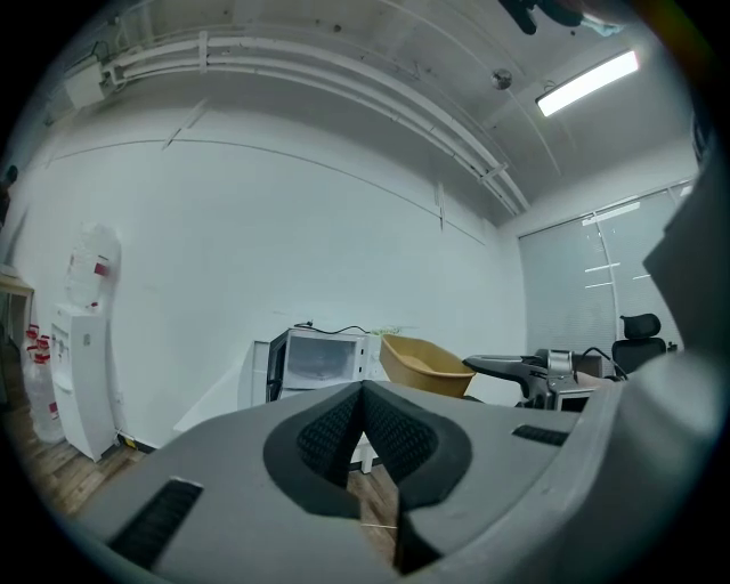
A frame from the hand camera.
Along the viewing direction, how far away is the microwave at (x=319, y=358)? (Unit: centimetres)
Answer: about 73.6 cm
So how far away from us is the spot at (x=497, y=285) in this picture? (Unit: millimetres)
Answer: about 2091 mm
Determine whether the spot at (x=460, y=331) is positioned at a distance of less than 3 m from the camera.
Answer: yep
